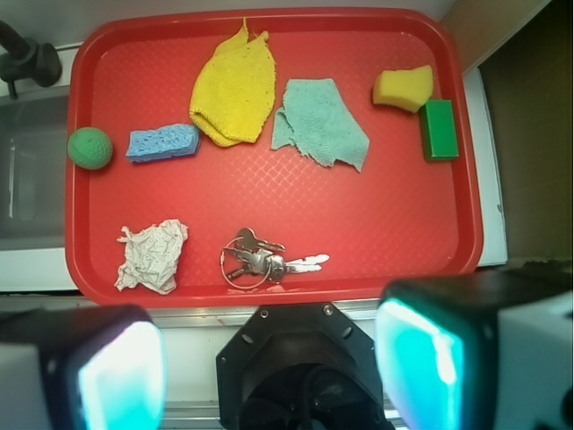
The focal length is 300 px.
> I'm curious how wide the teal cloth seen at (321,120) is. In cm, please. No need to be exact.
To fit around the teal cloth seen at (321,120), the fingers should spread 9 cm.
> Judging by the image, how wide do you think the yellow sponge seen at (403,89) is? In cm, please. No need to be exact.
The estimated width of the yellow sponge seen at (403,89) is 4 cm.
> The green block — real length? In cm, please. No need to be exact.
The real-world length of the green block comes to approximately 6 cm.
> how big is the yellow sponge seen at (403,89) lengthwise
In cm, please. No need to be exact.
Physically, the yellow sponge seen at (403,89) is about 6 cm in length.
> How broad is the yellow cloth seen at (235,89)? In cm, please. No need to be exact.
The yellow cloth seen at (235,89) measures 8 cm across.
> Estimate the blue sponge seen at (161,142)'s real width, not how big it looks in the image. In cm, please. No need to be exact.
The blue sponge seen at (161,142) has a width of 3 cm.
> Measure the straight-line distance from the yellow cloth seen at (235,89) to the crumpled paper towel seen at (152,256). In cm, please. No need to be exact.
The real-world distance between the yellow cloth seen at (235,89) and the crumpled paper towel is approximately 18 cm.
